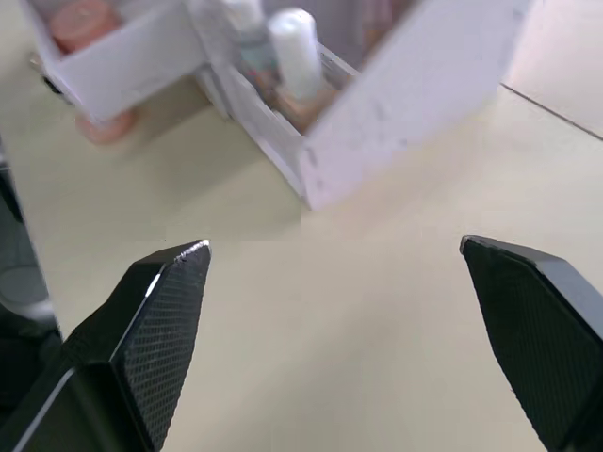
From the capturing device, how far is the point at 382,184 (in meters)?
0.277

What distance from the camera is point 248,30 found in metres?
0.244

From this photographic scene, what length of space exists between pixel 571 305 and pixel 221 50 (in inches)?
10.51

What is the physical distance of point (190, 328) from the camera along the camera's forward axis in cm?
8.5

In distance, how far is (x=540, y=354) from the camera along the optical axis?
0.068 metres

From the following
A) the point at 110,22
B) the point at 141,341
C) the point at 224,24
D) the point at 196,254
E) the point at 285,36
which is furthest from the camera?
the point at 110,22

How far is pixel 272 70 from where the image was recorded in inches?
10.34

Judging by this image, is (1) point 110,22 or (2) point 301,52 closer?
(2) point 301,52

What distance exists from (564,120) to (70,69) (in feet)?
1.171

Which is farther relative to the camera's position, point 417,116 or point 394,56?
point 417,116

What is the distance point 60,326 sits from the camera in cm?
25.7

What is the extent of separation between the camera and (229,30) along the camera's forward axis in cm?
25.4

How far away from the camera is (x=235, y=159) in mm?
315

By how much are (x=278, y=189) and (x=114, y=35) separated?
0.498 feet

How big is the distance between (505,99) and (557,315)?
289 mm

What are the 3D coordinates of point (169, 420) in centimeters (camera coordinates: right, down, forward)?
(-2.5, 3.8, 6.9)

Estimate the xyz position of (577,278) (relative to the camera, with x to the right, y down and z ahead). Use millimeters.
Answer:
(52, 11, 68)

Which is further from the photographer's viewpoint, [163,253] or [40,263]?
[40,263]

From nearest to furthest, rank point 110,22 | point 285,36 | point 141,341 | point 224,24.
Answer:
point 141,341, point 285,36, point 224,24, point 110,22

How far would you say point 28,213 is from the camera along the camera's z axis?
0.319m

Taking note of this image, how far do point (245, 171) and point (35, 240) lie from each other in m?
0.183

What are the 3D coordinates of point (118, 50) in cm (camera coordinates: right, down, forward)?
(-12.4, -11.6, 24.9)
